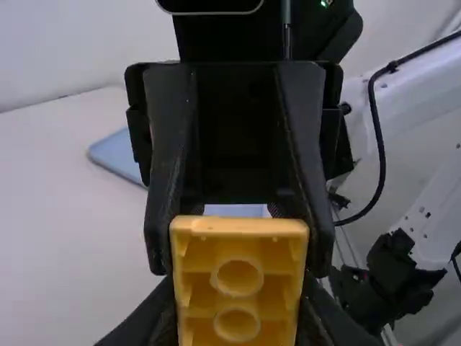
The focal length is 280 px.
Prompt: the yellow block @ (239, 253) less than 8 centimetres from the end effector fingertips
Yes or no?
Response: Yes.

